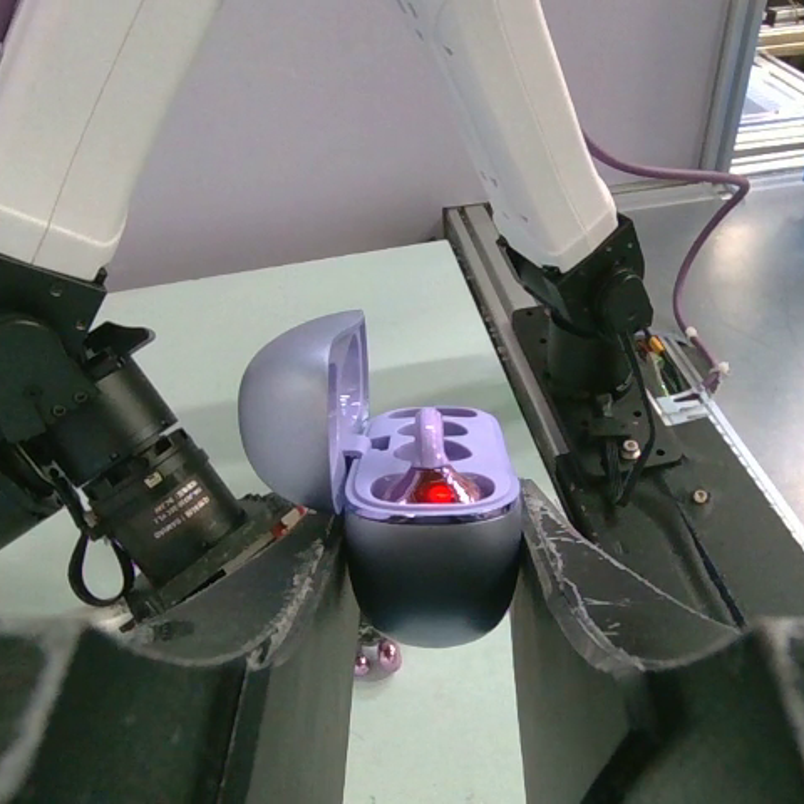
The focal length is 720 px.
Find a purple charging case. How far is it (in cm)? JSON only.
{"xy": [431, 553], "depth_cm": 10.2}
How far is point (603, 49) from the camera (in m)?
0.706
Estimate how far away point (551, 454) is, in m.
0.509
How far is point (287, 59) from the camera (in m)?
0.649
